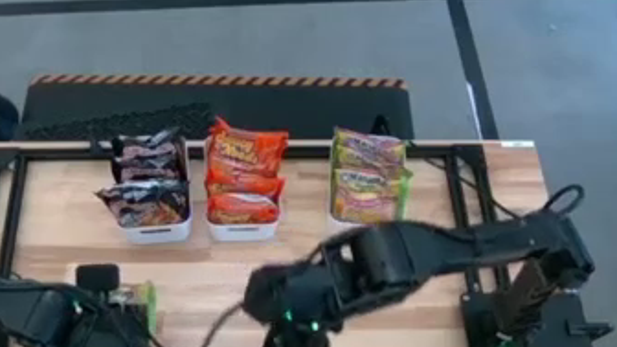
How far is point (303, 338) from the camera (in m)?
0.690
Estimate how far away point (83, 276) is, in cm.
83.1
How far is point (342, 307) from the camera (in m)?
0.579
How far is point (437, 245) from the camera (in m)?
0.584
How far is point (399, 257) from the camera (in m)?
0.564
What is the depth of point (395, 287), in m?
0.563
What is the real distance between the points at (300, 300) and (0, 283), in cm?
33.7
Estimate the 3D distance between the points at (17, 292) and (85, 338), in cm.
9.6
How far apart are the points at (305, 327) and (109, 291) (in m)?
0.298
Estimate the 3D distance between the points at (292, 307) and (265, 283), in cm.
3.9
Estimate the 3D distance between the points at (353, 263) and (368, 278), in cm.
5.4
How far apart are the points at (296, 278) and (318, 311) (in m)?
0.060
